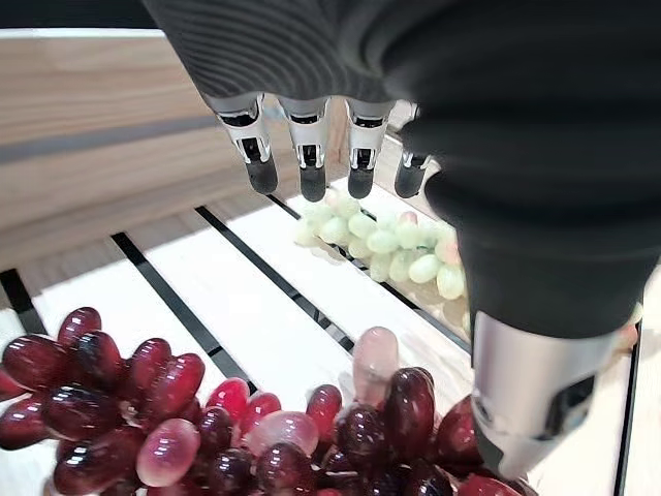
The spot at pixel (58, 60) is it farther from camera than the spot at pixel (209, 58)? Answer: yes
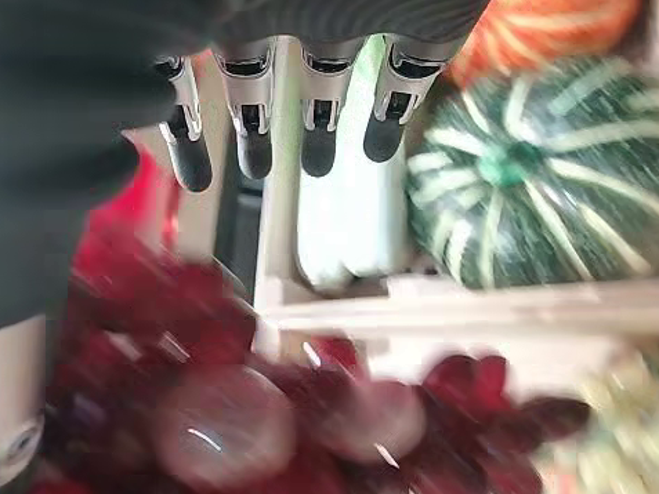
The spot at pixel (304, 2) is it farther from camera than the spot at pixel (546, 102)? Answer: no
